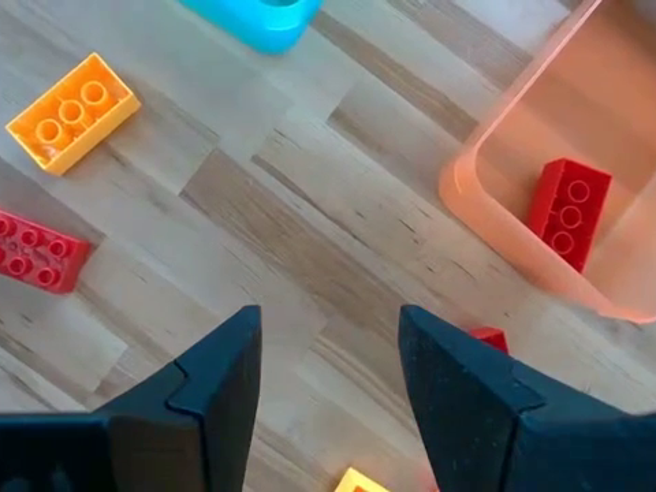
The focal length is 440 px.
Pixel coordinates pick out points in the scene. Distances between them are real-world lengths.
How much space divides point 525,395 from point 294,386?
8.51 inches

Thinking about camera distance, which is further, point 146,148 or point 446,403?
point 146,148

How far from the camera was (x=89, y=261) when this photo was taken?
9.91 inches

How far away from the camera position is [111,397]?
0.250 metres

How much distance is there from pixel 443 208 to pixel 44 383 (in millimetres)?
263

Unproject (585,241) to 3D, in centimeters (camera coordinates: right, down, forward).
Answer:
(15.2, -0.3, 27.4)

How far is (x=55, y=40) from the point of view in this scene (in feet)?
0.836

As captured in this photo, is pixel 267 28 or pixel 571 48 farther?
pixel 571 48

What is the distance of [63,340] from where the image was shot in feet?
0.812

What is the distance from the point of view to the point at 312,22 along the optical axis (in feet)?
0.915

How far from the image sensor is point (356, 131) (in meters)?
0.280

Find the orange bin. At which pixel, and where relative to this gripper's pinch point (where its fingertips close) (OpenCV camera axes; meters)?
[571, 163], offset (0.140, -0.068, 0.161)

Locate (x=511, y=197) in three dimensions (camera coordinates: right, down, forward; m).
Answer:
(0.117, -0.031, 0.293)

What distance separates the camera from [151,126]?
261mm

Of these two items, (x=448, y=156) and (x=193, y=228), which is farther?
(x=448, y=156)

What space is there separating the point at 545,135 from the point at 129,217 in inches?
10.56

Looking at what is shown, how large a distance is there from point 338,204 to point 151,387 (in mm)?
220

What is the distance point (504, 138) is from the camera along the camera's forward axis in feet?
0.965
